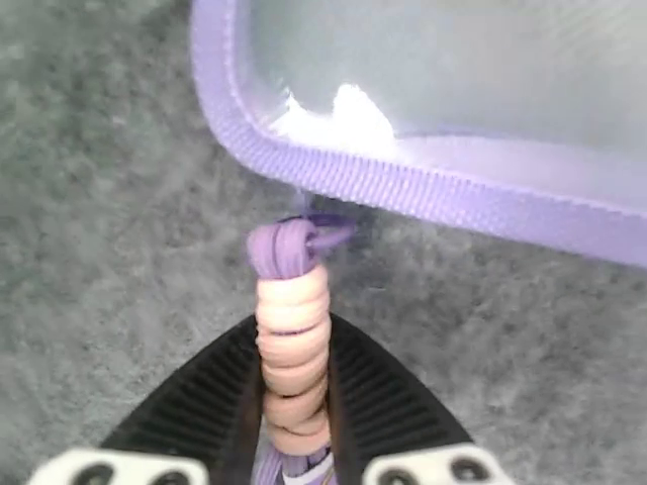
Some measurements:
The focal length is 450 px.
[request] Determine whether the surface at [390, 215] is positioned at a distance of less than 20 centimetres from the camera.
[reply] Yep
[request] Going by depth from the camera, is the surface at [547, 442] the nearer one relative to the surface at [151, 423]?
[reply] Nope
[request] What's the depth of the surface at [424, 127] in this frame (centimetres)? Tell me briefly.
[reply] The camera is 11.5 centimetres from the surface at [424, 127].
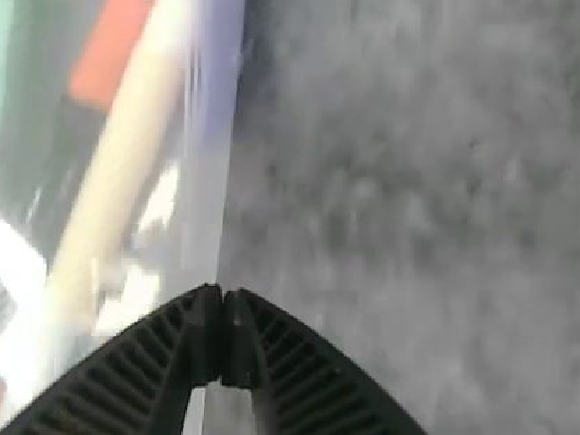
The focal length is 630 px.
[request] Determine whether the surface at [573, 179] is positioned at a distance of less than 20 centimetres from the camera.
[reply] Yep
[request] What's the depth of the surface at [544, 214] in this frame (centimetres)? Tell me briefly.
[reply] The camera is 14.8 centimetres from the surface at [544, 214].
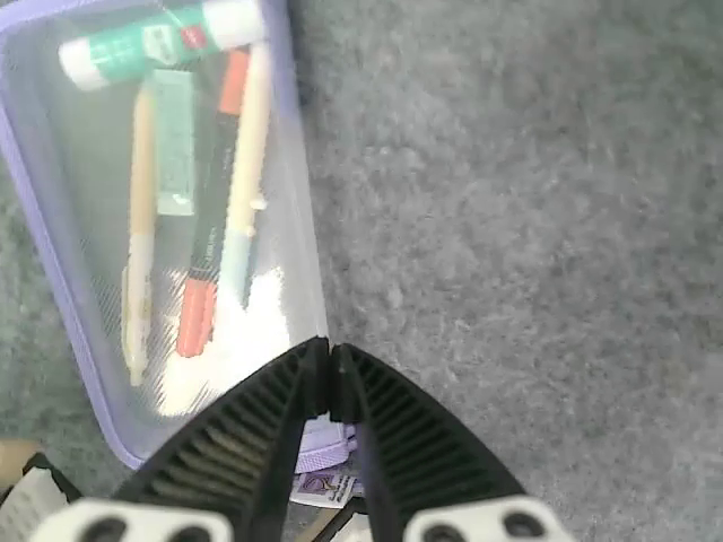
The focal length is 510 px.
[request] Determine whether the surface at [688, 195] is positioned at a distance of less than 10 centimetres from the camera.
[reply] Nope
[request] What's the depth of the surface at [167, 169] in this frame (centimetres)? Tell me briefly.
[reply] The camera is 23.3 centimetres from the surface at [167, 169].
